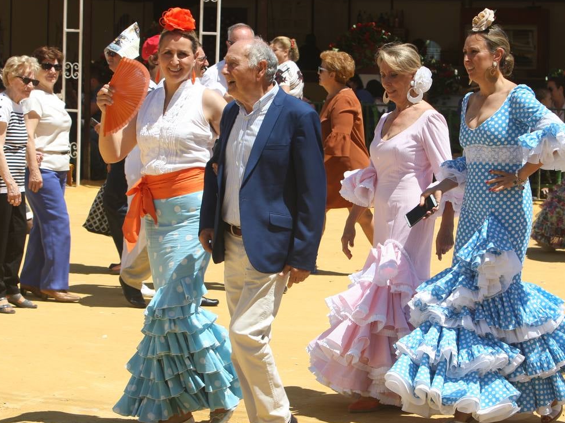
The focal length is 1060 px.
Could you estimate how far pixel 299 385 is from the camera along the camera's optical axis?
6143mm

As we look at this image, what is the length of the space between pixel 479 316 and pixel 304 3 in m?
18.4

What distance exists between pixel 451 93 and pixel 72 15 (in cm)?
907

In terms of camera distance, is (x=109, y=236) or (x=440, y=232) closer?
(x=440, y=232)

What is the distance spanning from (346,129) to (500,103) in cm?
382

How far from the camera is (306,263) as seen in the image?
4.65 m

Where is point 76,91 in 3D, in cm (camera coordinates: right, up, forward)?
(-336, 195, 1731)

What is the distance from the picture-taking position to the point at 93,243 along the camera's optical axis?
37.8ft

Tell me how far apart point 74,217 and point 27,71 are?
5235mm

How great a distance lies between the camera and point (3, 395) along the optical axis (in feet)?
18.9

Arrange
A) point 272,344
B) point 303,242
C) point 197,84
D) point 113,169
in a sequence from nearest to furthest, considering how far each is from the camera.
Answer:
point 303,242 < point 197,84 < point 272,344 < point 113,169

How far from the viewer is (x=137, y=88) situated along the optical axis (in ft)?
18.2

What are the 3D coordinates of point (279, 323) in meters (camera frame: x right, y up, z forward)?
(-0.02, -0.81, 7.69)

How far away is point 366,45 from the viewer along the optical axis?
1768 centimetres

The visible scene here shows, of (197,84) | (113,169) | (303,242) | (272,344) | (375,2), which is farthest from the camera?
(375,2)

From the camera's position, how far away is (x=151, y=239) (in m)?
5.32

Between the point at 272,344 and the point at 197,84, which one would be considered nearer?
the point at 197,84

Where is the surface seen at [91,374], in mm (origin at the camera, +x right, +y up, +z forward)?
(-1128, -962, 6260)

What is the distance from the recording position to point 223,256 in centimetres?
482

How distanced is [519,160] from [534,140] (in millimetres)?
204

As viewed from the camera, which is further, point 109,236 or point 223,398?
point 109,236

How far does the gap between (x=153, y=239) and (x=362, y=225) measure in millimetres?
4005

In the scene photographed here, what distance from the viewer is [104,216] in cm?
962
